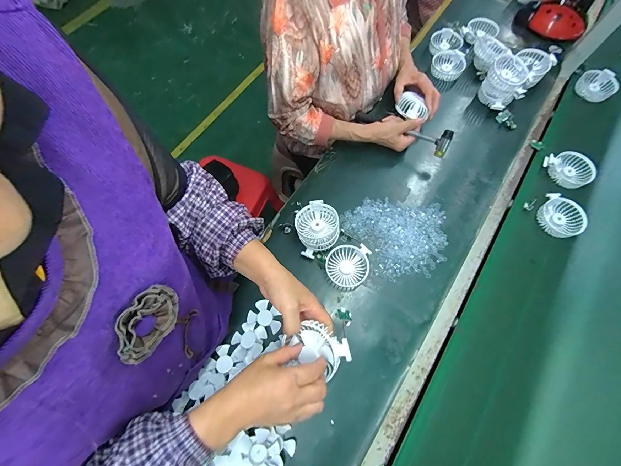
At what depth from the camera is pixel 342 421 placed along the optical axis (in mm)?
520

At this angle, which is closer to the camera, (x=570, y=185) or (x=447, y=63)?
(x=570, y=185)

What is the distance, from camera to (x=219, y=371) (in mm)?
543

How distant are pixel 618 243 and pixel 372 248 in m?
0.744

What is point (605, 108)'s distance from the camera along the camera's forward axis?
0.785 m

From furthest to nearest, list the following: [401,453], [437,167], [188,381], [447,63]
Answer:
[447,63], [437,167], [401,453], [188,381]

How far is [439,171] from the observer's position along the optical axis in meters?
0.716

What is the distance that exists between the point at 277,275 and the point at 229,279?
0.186 m

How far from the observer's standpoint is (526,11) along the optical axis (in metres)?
0.922

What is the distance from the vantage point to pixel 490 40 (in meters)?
0.815

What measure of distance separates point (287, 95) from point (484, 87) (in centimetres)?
55.5

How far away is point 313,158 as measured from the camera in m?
0.861

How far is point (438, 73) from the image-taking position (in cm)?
82.1

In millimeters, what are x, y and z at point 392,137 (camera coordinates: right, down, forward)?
(195, -229, 672)

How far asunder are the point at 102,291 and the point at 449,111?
2.924 ft

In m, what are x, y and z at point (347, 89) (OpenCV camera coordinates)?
(0.087, -0.339, 0.664)

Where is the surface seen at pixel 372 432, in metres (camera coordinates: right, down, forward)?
(0.112, 0.363, 0.510)

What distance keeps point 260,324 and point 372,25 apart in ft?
2.227

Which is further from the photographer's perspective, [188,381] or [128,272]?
[188,381]

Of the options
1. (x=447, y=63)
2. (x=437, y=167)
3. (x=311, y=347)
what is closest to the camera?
(x=311, y=347)

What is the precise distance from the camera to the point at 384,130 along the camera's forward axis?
67.2 centimetres

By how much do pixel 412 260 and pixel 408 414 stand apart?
297mm

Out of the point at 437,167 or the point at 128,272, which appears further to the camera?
the point at 437,167
